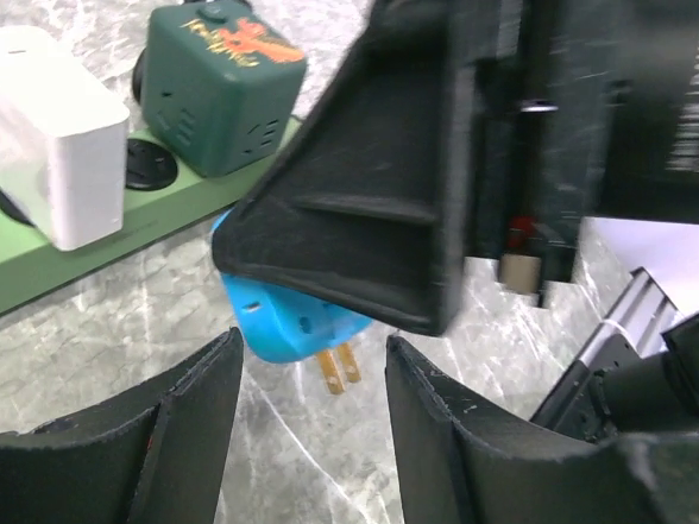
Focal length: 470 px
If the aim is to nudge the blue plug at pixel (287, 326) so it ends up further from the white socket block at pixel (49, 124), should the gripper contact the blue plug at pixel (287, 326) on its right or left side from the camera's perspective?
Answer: Left.
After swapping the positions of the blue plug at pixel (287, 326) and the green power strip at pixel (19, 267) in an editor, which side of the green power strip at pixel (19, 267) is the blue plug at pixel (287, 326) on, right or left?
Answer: Left.
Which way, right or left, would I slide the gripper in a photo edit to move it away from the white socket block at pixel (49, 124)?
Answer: Right.
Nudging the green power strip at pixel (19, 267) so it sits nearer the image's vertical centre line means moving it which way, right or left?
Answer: Right.
